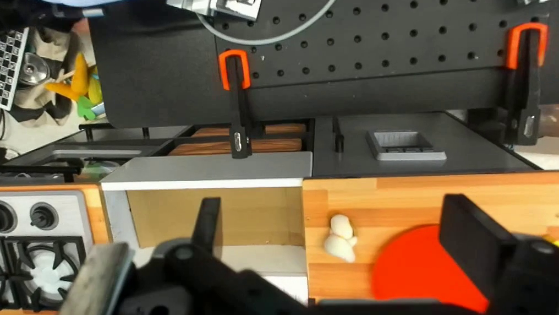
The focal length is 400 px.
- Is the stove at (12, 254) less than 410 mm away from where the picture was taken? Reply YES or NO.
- NO
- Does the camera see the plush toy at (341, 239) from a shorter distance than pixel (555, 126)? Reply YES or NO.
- YES
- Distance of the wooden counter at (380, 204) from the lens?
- 591 mm
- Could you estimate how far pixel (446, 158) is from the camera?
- 655 mm
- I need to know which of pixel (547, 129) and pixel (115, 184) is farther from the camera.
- pixel (547, 129)
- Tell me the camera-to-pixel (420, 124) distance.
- 880 mm
